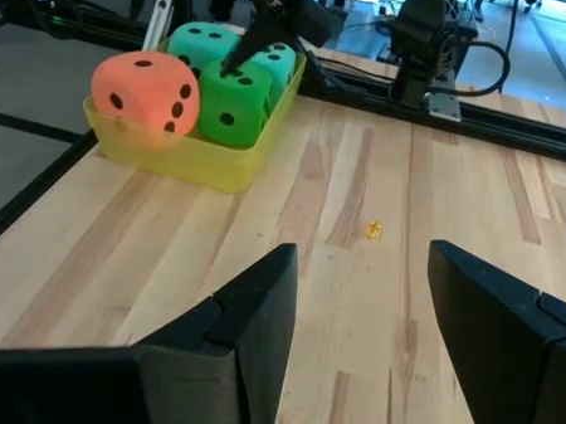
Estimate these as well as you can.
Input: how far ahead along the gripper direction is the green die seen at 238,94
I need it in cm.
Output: 35.8 centimetres
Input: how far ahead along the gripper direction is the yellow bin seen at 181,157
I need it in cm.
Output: 31.4 centimetres
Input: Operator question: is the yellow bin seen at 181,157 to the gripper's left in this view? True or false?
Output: true
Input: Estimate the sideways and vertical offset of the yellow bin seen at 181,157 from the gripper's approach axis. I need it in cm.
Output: left: 16.7 centimetres / down: 5.5 centimetres
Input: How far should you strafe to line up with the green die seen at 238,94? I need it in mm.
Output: left: 113 millimetres
